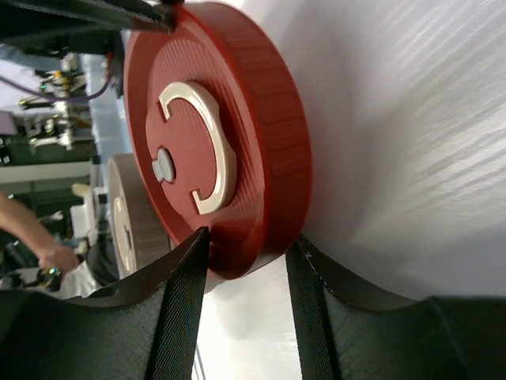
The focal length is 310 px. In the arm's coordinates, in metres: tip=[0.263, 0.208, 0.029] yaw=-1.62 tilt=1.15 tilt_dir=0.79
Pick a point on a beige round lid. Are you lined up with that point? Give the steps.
Beige round lid: pixel (141, 237)
Going straight down, the gripper lands at: (245, 234)
Error right in the picture ≈ -0.056 m
Error up in the picture ≈ -0.013 m
Picture right, in the arm's axes = (cos(yaw), sin(yaw)) = (cos(-1.62), sin(-1.62)) = (-0.049, -0.999)
Picture up, in the arm's axes = (-sin(yaw), cos(yaw)) = (0.999, -0.049)
Move = error right × picture right + error up × picture up = -0.056 × (-0.049, -0.999) + (-0.013) × (0.999, -0.049) = (-0.010, 0.057) m
New position = tip + move = (0.263, 0.208) + (-0.010, 0.057) = (0.253, 0.265) m
Length of the move = √((-0.010)² + 0.057²) = 0.058 m
Lined up (within 0.02 m)? 0.058 ≥ 0.02, so no
